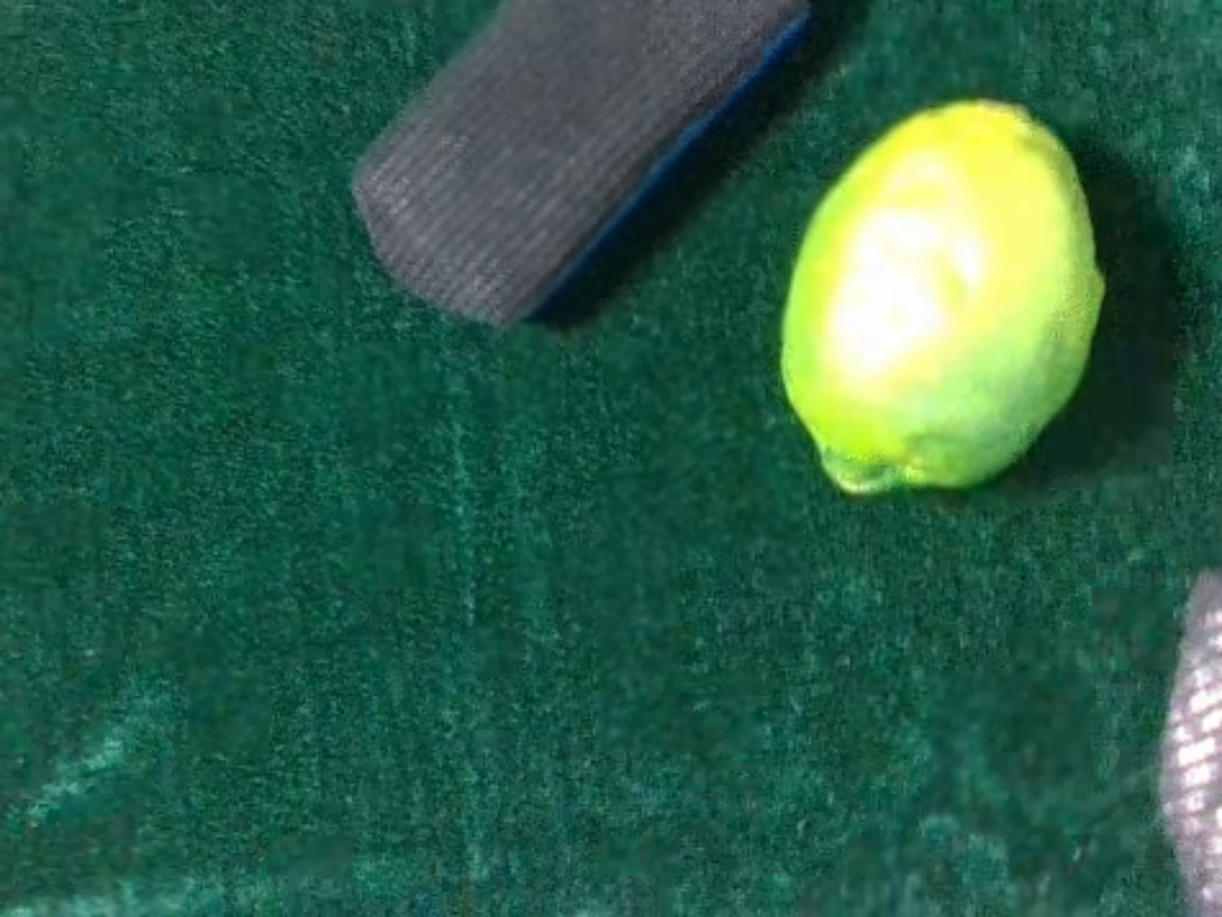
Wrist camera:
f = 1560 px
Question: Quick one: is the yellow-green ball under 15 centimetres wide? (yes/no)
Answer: yes

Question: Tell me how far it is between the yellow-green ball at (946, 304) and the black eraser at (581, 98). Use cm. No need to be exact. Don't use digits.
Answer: ten centimetres

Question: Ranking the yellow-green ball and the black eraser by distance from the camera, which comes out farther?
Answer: the black eraser

